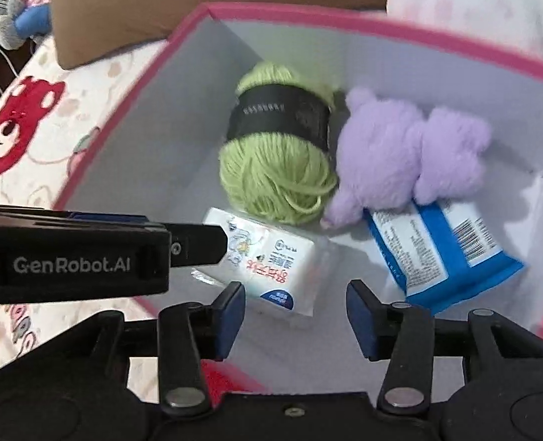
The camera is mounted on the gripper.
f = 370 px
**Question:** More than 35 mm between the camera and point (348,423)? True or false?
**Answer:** True.

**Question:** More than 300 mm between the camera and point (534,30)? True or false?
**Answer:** False.

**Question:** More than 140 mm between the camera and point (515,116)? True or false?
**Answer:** True.

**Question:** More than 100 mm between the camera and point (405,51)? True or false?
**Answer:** True.

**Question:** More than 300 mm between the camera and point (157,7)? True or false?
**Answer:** True.

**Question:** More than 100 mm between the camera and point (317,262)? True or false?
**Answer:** True.

